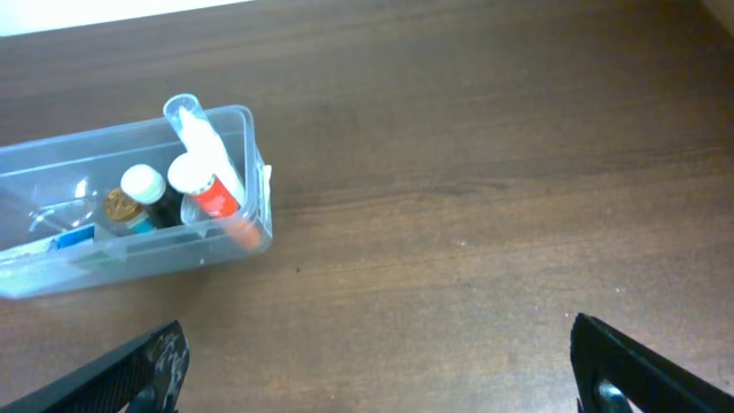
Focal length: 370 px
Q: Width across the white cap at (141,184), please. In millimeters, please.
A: 34
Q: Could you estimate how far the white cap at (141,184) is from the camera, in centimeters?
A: 31
